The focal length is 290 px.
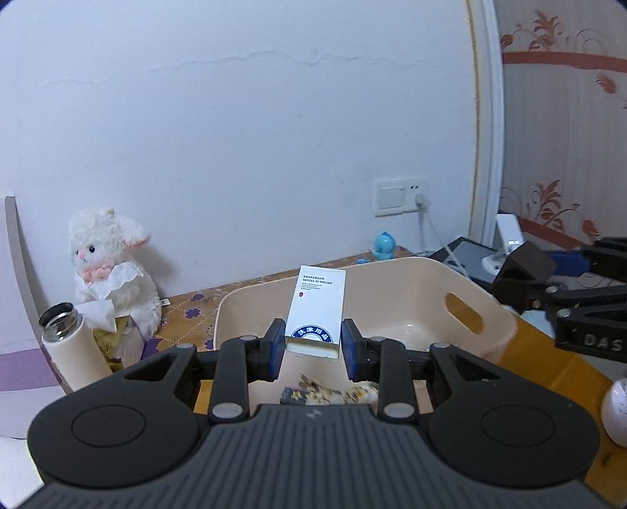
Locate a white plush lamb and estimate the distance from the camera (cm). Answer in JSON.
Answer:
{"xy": [109, 266], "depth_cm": 37.6}

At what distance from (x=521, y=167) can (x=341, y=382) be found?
787 mm

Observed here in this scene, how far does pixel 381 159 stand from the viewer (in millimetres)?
631

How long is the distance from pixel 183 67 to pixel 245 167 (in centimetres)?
22.9

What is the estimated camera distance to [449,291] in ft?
1.168

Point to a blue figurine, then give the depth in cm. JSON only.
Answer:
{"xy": [383, 245], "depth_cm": 61.8}

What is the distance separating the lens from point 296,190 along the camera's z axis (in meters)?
0.577

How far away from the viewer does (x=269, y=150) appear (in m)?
0.525

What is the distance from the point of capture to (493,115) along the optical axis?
68.4 centimetres

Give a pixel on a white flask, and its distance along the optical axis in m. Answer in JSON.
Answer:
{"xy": [72, 344], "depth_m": 0.220}

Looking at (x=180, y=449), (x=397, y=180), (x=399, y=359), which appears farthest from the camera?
(x=397, y=180)

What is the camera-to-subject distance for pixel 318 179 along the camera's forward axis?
58.8 cm

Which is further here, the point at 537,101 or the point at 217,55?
the point at 537,101

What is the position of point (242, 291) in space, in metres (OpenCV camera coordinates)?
(-0.085, 0.042, 0.339)

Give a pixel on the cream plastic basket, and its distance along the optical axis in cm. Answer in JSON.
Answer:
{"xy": [486, 309], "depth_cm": 29.4}

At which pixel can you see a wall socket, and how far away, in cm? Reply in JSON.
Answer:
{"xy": [399, 196], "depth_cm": 68.5}

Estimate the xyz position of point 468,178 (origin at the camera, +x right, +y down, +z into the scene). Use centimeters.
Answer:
(46.7, -23.4, 77.7)

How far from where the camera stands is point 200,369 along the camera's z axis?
0.302 feet

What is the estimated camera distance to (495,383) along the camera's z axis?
0.204 feet

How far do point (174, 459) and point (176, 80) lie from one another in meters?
0.543

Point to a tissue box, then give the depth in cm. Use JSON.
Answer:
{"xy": [118, 336], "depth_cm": 33.2}

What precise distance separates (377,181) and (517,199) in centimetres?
47.4

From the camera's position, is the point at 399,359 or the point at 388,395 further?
the point at 399,359
